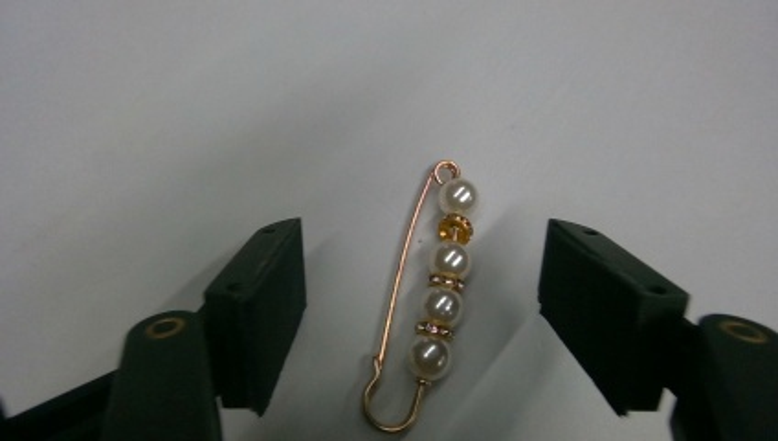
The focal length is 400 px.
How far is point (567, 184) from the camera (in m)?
0.133
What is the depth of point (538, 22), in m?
0.154
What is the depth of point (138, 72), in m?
0.131
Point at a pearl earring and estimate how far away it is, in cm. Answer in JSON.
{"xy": [457, 197], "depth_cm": 12.0}
